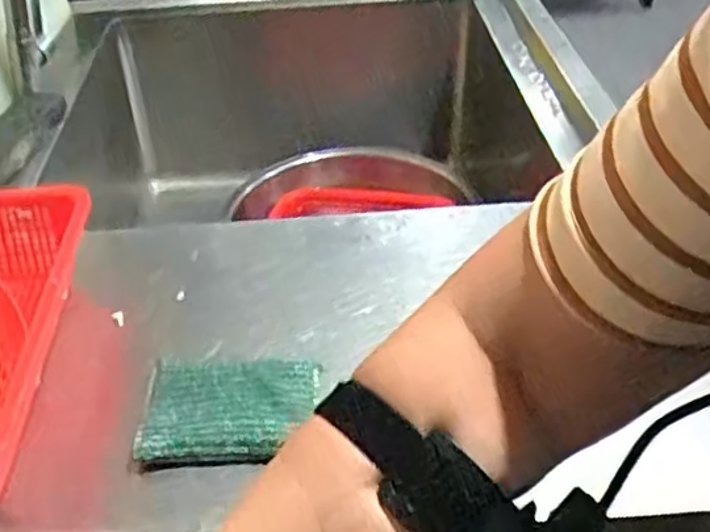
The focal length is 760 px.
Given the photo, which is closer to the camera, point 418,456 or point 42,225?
point 418,456

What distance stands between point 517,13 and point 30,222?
77.0cm

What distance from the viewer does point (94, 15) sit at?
1.130 meters

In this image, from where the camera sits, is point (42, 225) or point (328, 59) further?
point (328, 59)

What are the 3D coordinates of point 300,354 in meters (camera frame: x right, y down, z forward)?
(-0.041, 0.065, 0.560)

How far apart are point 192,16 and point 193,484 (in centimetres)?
82.6

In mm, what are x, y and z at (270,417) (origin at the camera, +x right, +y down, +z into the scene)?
(-54, 96, 481)

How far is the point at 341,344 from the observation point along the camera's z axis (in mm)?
567

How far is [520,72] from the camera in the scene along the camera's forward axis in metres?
1.050

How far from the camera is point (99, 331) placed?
587 millimetres

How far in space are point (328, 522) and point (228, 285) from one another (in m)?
0.346

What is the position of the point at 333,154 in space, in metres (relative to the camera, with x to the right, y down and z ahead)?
(-0.034, -0.173, 1.170)

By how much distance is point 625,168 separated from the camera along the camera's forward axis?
26.0 centimetres

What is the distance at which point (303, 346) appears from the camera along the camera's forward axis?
56.4 centimetres

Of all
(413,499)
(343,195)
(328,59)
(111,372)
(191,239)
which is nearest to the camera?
(413,499)

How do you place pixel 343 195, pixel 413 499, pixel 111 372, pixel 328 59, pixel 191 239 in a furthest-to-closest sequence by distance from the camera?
pixel 328 59 → pixel 343 195 → pixel 191 239 → pixel 111 372 → pixel 413 499

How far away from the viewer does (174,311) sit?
601 mm

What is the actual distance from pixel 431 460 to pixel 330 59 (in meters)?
1.135

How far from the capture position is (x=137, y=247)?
641mm

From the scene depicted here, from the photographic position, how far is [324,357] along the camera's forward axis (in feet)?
1.827

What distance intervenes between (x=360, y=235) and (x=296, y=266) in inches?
2.53

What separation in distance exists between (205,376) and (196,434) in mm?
54
